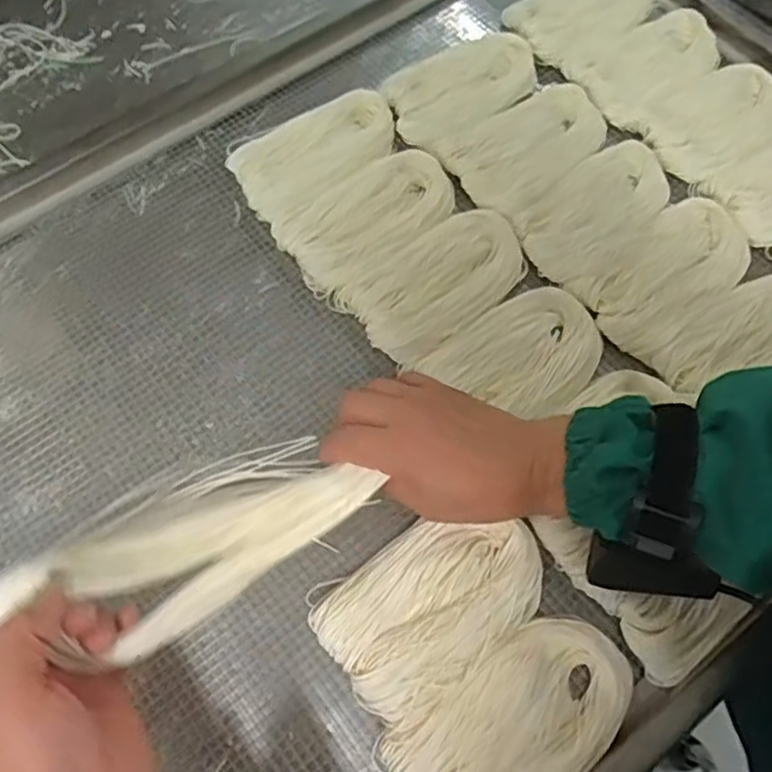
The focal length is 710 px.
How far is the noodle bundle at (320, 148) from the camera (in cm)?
57.9
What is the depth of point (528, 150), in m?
0.580
